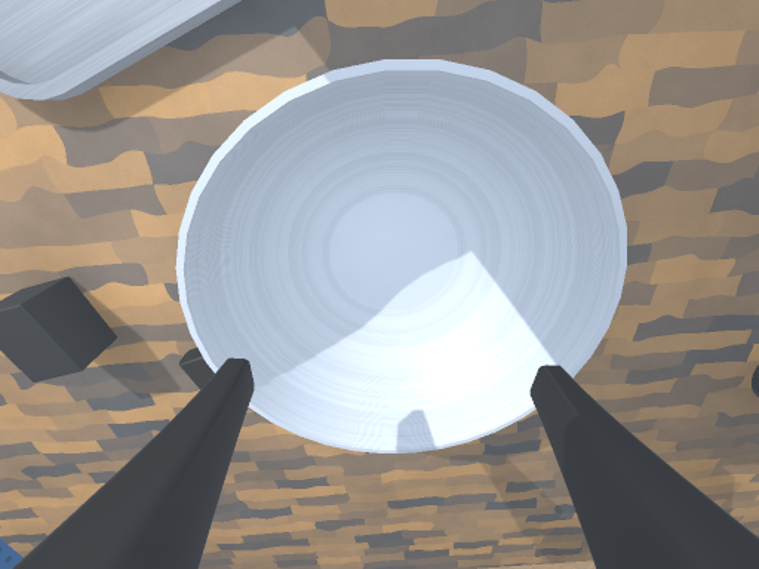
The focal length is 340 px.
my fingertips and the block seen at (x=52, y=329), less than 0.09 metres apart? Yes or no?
No

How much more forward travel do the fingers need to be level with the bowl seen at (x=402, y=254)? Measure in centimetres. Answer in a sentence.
Counting only the direction the gripper points, the bowl seen at (x=402, y=254) is ahead of the jaw tips by 10.6 centimetres.

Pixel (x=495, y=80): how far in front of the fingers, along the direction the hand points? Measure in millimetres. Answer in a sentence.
Moving straight along its axis, the tool tip reaches the level of pixel (x=495, y=80) after 45 millimetres.

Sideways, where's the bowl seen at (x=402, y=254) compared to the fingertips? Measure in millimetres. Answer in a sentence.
Measured sideways from the fingers, the position of the bowl seen at (x=402, y=254) is 10 millimetres right.

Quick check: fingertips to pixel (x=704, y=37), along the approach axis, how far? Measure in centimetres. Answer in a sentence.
Counting only the direction the gripper points, pixel (x=704, y=37) is ahead of the jaw tips by 11.9 centimetres.

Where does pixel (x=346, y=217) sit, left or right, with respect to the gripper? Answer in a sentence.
To bring the tool in line with pixel (x=346, y=217), nudge it left.

